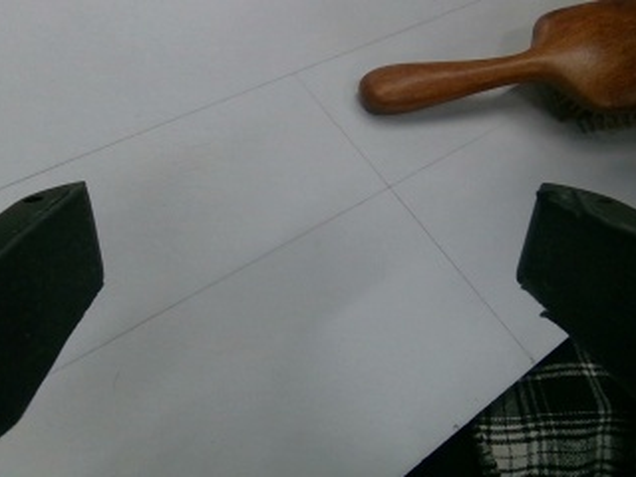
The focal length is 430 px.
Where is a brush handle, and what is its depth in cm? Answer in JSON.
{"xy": [400, 88], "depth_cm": 23.6}
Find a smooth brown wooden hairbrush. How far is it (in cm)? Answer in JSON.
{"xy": [615, 52], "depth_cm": 22.9}
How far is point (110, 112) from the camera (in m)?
0.23
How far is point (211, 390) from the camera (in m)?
0.17
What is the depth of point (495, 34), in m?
0.29
